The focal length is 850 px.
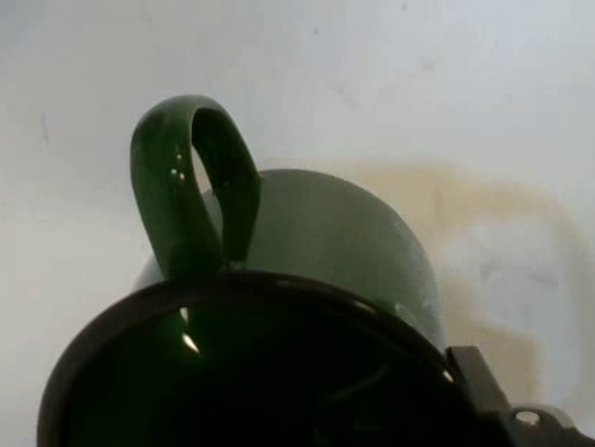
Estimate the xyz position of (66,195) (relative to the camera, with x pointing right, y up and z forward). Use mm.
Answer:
(-91, 11, 336)

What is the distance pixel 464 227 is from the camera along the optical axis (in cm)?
32.6

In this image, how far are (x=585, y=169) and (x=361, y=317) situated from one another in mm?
200

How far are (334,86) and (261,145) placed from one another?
0.117ft

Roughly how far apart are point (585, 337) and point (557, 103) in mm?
90

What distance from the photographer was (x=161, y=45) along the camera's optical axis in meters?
0.33

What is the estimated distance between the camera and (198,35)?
32.5 cm

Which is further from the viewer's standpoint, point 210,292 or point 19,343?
point 19,343

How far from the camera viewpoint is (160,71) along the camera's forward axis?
0.33 meters

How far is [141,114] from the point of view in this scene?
0.33m

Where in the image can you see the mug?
(329,236)

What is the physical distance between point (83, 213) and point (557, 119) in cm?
18.4

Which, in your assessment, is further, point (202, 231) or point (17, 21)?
point (17, 21)

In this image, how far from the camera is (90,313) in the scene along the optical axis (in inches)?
13.50

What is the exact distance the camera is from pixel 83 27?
328mm

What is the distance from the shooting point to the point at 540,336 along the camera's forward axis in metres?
0.33

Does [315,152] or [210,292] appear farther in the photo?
[315,152]

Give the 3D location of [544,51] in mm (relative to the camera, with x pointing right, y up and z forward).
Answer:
(90, 63, 315)
